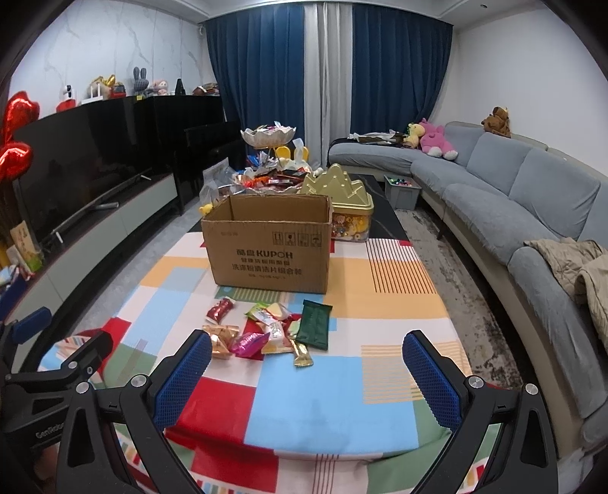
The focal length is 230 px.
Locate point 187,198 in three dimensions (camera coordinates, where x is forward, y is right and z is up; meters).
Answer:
(2.003, -1.160, 0.616)

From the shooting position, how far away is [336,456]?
0.21m

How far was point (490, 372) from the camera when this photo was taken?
620 millimetres

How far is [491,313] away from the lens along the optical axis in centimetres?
85.7

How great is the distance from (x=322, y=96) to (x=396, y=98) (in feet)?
2.90

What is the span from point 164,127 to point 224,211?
1.78 meters

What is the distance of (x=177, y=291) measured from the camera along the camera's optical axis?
0.46 m

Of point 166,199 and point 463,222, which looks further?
point 166,199

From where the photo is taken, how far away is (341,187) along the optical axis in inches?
21.90

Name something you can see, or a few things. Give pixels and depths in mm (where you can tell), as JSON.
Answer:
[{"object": "green packet", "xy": [314, 323], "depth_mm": 379}, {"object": "box", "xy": [268, 247], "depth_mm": 400}, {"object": "snacks", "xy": [271, 330], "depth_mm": 349}, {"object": "gold tin", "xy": [348, 205], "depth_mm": 561}, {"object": "grey sofa", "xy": [513, 198]}]

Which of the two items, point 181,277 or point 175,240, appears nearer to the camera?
point 181,277

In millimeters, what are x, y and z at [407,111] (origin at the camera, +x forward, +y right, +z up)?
(2188, 1200, 1792)

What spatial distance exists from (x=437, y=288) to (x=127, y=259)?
6.292 ft

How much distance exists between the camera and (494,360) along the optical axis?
0.66 m

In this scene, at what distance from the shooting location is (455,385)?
62 mm

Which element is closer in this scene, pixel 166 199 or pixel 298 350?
pixel 298 350

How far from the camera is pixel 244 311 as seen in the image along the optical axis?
420 millimetres

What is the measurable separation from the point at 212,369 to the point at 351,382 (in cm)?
21.1
